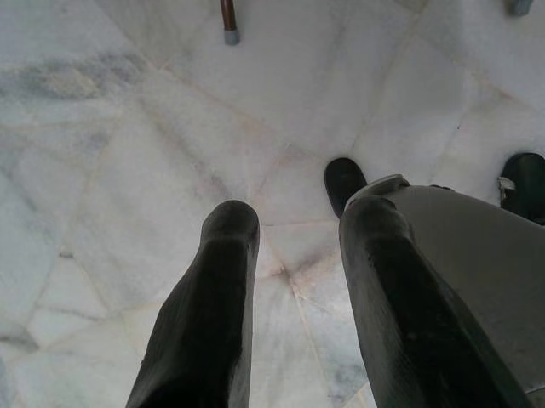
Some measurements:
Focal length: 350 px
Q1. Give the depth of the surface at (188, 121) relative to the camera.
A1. 60.1 cm

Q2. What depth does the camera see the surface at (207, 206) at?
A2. 61.9 cm

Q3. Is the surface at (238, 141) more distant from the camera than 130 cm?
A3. no

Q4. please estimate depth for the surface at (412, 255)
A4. 7.1 cm

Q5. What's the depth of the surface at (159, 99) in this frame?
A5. 60.1 cm

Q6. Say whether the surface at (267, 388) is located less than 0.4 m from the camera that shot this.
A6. no

